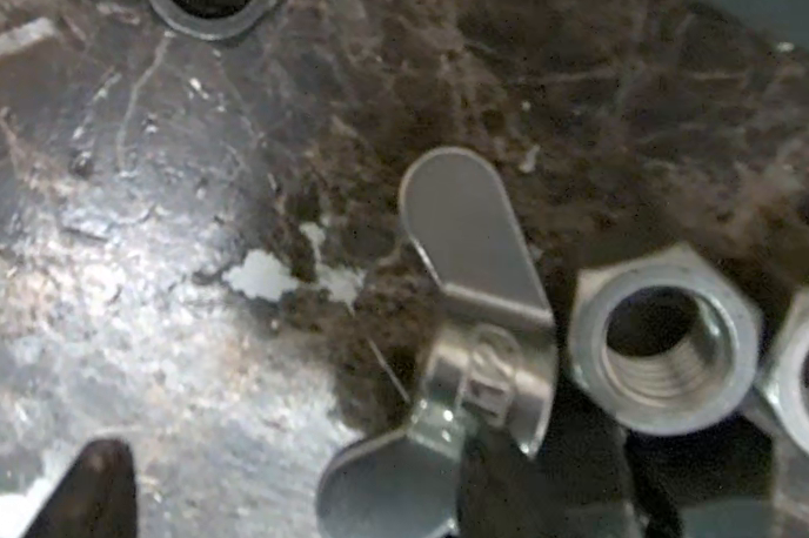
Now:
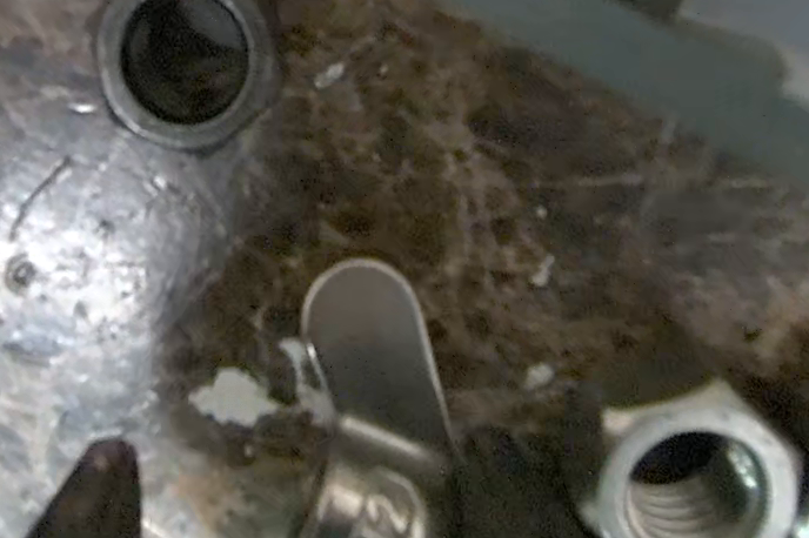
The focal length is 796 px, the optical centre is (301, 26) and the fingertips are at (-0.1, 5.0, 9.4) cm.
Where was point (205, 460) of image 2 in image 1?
[237, 332]
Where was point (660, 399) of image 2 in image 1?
[627, 259]
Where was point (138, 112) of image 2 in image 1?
[173, 9]
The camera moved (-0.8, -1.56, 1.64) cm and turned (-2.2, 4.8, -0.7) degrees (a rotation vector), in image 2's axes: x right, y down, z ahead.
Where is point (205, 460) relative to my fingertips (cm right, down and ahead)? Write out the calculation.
In image 1: (237, 332)
Lens distortion: small
Without the rotation = (237, 332) rotated by (2.2, -4.8, 0.7) degrees = (167, 299)
Parallax in y = 299 - 460 = -161 px
Pixels from centre = 299 - 26 = 273 px
Depth = (focal length * move down - pixels from centre * move ahead) / parallax = (796 * (-1.56) - 273 * 1.64) / (-161) = (-1241.76 - 447.72) / (-161) = -1689.48 / (-161) = 10.5 cm
Right of the camera: about -1.3 cm
Down from the camera: about 5.4 cm
Offset = (right, down, depth) - fingertips = (-1.3, 5.4, 10.5) - (-0.1, 5.0, 9.4) = (-1.2, 0.4, 1.1) cm
Between the fingers? maybe
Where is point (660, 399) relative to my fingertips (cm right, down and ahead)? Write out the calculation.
In image 1: (627, 259)
Lens distortion: small
Without the rotation = (627, 259) rotated by (2.2, -4.8, 0.7) degrees = (546, 223)
Parallax in y = 223 - 399 = -176 px
Pixels from centre = 223 - 26 = 197 px
Depth = (focal length * move down - pixels from centre * move ahead) / parallax = (796 * (-1.56) - 197 * 1.64) / (-176) = (-1241.76 - 323.08) / (-176) = -1564.84 / (-176) = 8.9 cm
Right of the camera: about 4.0 cm
Down from the camera: about 3.9 cm
Offset = (right, down, depth) - fingertips = (4.0, 3.9, 8.9) - (-0.1, 5.0, 9.4) = (4.1, -1.1, -0.5) cm
Between the fingers? maybe
